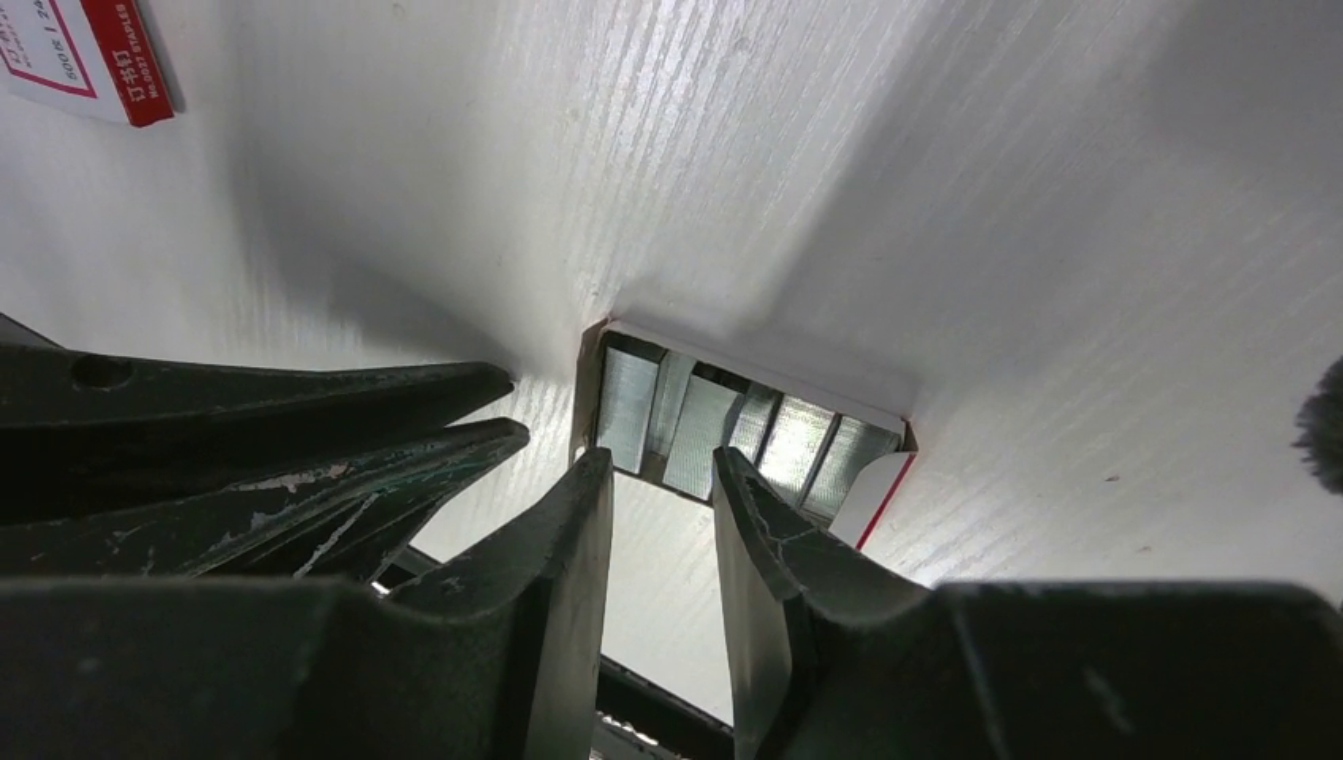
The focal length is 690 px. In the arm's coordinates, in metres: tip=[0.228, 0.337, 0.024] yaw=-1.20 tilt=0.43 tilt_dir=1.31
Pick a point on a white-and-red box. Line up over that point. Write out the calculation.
White-and-red box: at (76, 51)
Spot straight below the gripper: (678, 427)
Gap right in the image ≈ -0.133 m
Gap up in the image ≈ 0.073 m
Image right, in the arm's axes = (cos(yaw), sin(yaw)) = (cos(-1.20), sin(-1.20)) = (0.362, -0.932)
Image up, in the arm's axes = (-sin(yaw), cos(yaw)) = (0.932, 0.362)
Move = gap right × image right + gap up × image up = -0.133 × (0.362, -0.932) + 0.073 × (0.932, 0.362) = (0.020, 0.150) m
Goal = tip + move = (0.228, 0.337) + (0.020, 0.150) = (0.248, 0.487) m
Length of the move = √(0.020² + 0.150²) = 0.151 m
Already lined up (within 0.02 m)? 0.151 ≥ 0.02, so no
